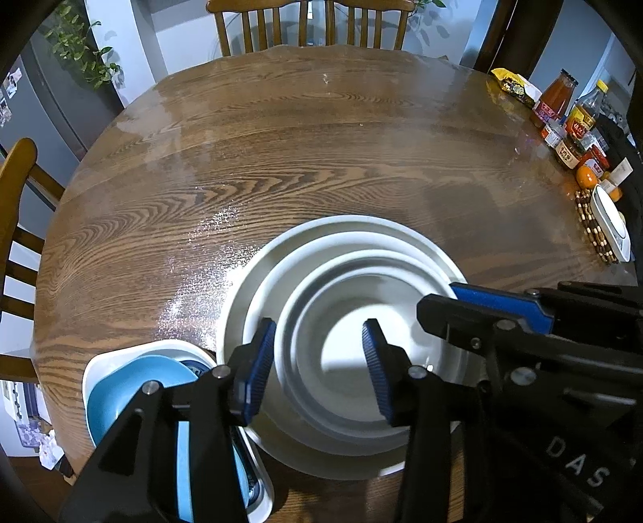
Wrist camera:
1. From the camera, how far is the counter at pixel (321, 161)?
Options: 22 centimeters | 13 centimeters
22 centimeters
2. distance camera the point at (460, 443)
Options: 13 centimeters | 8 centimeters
13 centimeters
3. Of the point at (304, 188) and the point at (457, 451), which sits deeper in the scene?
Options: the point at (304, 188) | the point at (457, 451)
the point at (304, 188)
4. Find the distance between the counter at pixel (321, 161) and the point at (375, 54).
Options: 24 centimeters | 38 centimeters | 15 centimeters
38 centimeters
